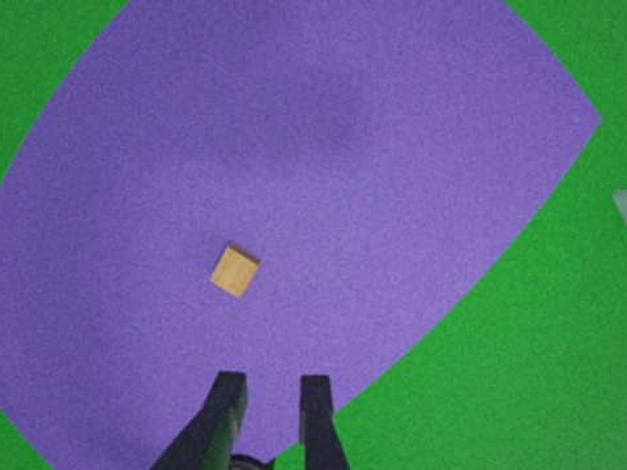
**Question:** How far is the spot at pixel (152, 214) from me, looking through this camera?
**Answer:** approx. 15.6 inches

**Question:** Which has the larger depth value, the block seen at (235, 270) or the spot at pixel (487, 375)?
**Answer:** the spot at pixel (487, 375)

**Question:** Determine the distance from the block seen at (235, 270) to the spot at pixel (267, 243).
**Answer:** approx. 2.0 inches

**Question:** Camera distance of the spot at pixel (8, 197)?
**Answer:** approx. 15.8 inches

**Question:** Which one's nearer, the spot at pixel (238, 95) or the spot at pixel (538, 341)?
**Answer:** the spot at pixel (238, 95)

